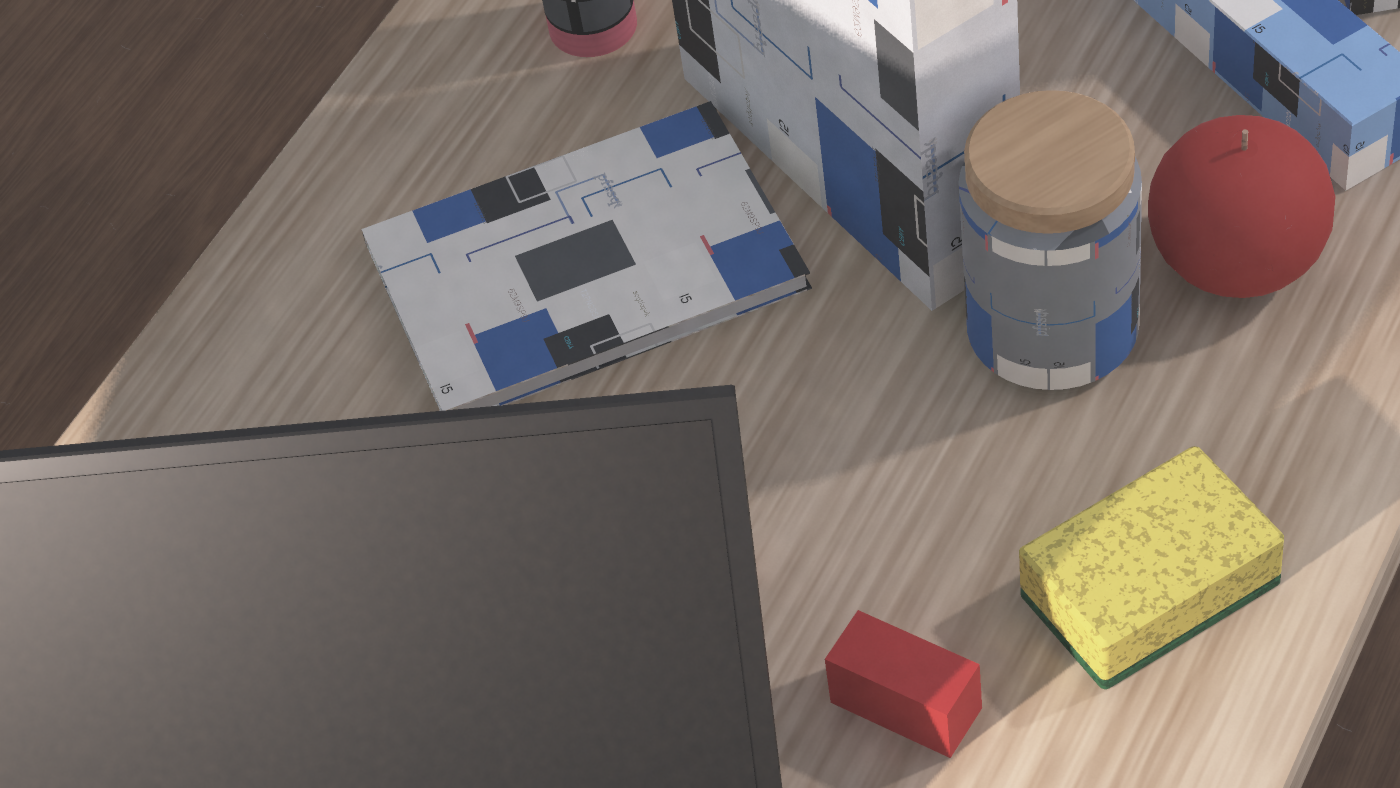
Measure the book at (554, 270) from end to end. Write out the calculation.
True size: about 17.3 cm
Endpoints: (403, 328), (763, 192)
Size in the image = sqrt((763 - 403)^2 + (328 - 192)^2) = 385 px
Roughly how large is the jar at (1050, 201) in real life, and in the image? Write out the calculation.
True size: about 12.9 cm
Endpoints: (1050, 90), (1050, 389)
Size in the image = 389 - 90 = 299 px
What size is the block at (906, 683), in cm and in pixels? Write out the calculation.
True size: about 6.2 cm
Endpoints: (831, 649), (976, 716)
Size in the image = sqrt((976 - 831)^2 + (716 - 649)^2) = 160 px
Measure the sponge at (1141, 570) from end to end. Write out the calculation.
True size: about 9.4 cm
Endpoints: (1048, 627), (1252, 503)
Size in the image = sqrt((1252 - 1048)^2 + (627 - 503)^2) = 239 px
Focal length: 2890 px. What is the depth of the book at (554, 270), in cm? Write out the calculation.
Depth = focal length * true size / size in the image = 2890 * 17.3 / 385 = 129.9 cm
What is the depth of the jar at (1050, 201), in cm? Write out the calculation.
Depth = focal length * true size / size in the image = 2890 * 12.9 / 299 = 124.7 cm
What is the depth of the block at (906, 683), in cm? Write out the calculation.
Depth = focal length * true size / size in the image = 2890 * 6.2 / 160 = 112.0 cm
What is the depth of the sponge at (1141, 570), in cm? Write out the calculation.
Depth = focal length * true size / size in the image = 2890 * 9.4 / 239 = 113.7 cm
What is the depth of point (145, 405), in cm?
127.9
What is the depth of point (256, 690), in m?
1.043
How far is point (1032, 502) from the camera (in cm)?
119.4
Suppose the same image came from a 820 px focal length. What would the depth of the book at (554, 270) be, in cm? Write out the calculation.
Depth = focal length * true size / size in the image = 820 * 17.3 / 385 = 36.8 cm
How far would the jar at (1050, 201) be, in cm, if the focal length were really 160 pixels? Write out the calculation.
Depth = focal length * true size / size in the image = 160 * 12.9 / 299 = 6.9 cm
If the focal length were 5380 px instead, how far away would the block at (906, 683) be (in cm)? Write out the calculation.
Depth = focal length * true size / size in the image = 5380 * 6.2 / 160 = 208.5 cm
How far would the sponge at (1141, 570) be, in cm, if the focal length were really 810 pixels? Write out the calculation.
Depth = focal length * true size / size in the image = 810 * 9.4 / 239 = 31.9 cm
